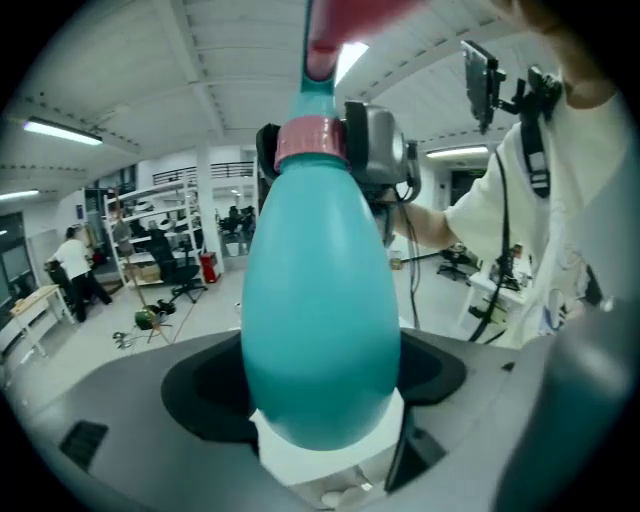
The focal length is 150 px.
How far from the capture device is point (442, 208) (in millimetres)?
3846

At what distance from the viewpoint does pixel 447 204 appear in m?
3.89
